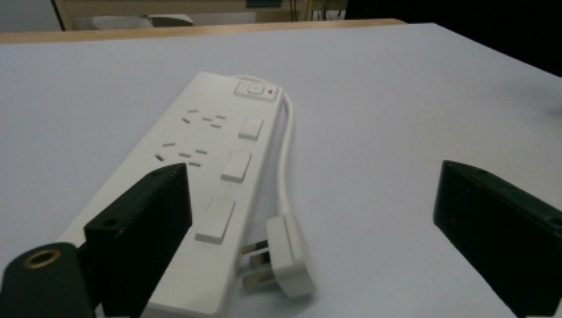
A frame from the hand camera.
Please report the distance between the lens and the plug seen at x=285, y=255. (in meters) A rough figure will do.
around 0.14 meters
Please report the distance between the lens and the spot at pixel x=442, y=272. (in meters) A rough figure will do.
around 0.18 meters
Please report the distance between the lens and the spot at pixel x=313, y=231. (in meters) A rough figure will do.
around 0.19 meters
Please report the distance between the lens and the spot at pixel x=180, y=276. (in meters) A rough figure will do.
around 0.13 meters
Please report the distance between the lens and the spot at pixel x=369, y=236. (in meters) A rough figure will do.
around 0.19 meters
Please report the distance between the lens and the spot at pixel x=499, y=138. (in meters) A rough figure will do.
around 0.31 meters
